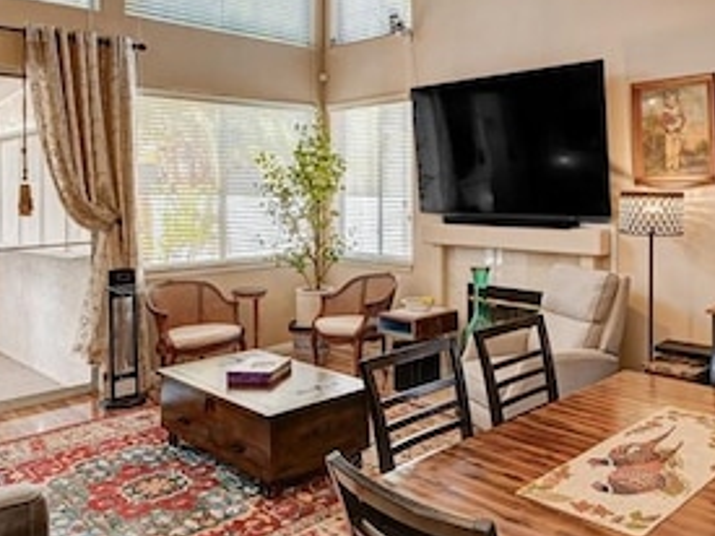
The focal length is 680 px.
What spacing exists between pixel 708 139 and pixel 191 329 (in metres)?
3.83

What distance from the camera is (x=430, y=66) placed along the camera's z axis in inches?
213

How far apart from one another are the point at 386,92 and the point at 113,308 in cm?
270

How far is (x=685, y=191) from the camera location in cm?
376

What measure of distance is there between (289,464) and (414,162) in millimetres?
2947

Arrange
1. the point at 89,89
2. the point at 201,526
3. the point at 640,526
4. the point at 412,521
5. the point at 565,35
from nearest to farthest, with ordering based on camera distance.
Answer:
the point at 412,521 < the point at 640,526 < the point at 201,526 < the point at 565,35 < the point at 89,89

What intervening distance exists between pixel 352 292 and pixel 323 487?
237cm

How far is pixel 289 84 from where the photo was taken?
6306 mm

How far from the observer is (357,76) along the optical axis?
6.15 m

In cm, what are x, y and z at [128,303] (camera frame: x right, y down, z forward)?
(-159, 21, 539)

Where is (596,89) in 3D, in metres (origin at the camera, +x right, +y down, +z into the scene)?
(1.54, -1.14, 4.08)

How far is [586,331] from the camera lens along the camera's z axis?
396 cm

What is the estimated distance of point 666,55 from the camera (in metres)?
3.79

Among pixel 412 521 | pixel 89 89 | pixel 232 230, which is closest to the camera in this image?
pixel 412 521

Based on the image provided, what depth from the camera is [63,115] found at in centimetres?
514

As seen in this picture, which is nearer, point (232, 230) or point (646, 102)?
point (646, 102)

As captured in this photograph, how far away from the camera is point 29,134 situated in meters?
5.28

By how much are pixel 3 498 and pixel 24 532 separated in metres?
0.12

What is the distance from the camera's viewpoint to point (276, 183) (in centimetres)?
612

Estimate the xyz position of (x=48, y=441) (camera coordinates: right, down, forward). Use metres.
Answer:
(-1.76, 0.97, 4.58)

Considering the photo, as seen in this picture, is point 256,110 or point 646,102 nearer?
point 646,102

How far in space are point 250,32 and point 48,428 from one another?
344cm

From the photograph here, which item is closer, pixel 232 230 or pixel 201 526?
pixel 201 526
